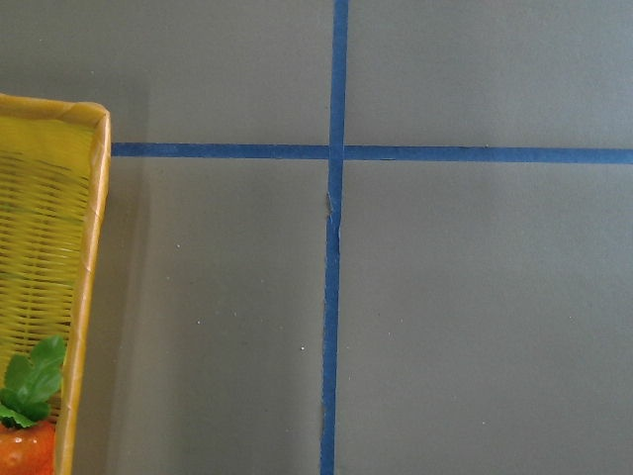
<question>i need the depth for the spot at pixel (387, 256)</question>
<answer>Maybe 12.8 inches.</answer>
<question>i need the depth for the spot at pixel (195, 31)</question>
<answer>Maybe 13.0 inches.</answer>
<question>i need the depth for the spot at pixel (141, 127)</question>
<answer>Maybe 13.1 inches.</answer>
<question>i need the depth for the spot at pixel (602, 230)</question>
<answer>Maybe 12.4 inches.</answer>
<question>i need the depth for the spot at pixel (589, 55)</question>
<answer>Maybe 12.4 inches.</answer>
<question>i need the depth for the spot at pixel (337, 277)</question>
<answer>Maybe 12.9 inches.</answer>
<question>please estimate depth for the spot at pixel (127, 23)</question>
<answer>Around 13.1 inches.</answer>
